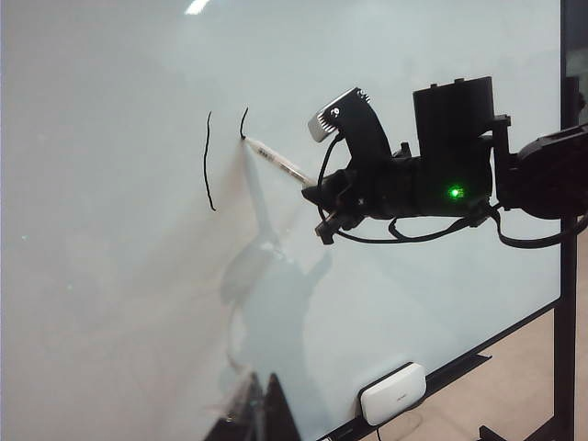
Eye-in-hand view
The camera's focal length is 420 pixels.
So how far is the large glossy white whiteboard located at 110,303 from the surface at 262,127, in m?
0.280 m.
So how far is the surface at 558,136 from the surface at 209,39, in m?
0.375 m.
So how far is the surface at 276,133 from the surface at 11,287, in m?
0.343 m.
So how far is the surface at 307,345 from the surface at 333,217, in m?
0.290 m.
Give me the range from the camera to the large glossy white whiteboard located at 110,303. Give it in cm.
48.4 cm.
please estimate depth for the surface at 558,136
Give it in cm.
33.6 cm.
